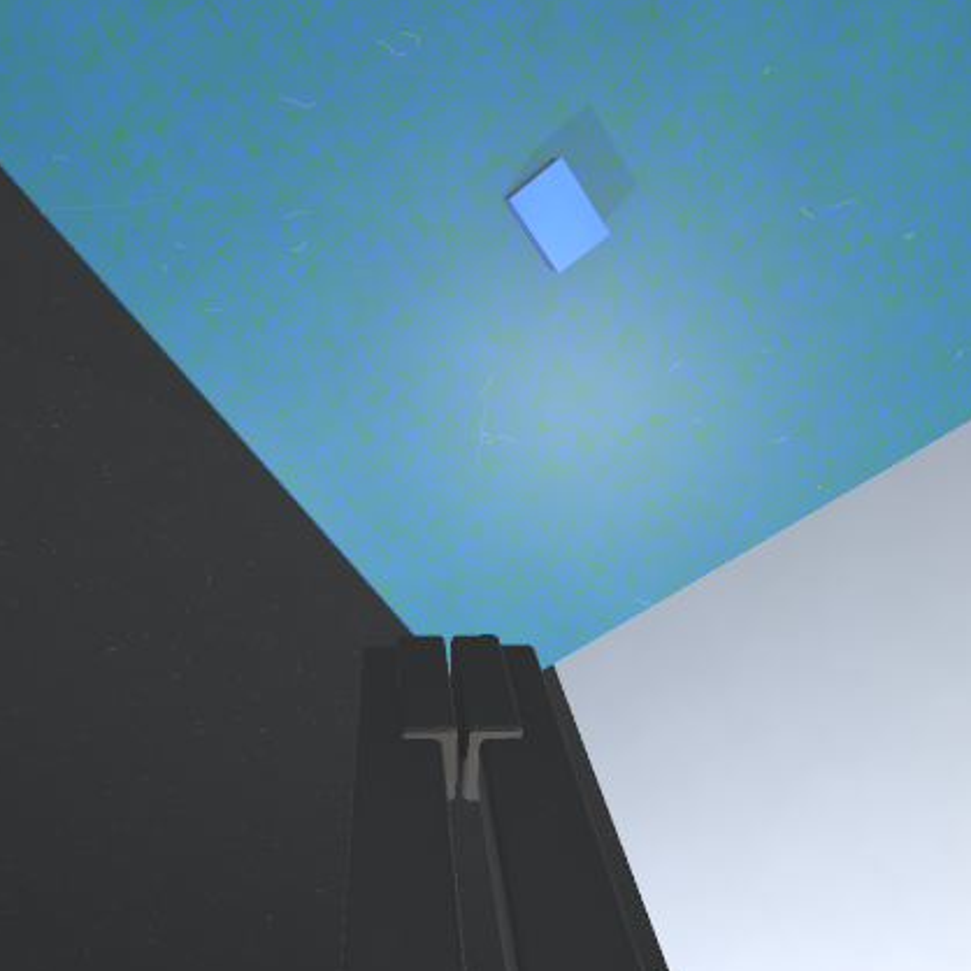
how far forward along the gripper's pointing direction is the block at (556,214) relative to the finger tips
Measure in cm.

26.6 centimetres or so.

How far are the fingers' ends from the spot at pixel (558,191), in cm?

28.5 centimetres, roughly.

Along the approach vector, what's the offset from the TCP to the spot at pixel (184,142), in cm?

Approx. 28.2 centimetres.

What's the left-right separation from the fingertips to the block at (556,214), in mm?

Estimate: 71 millimetres to the right.

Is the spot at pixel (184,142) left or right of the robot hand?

I'd say left.

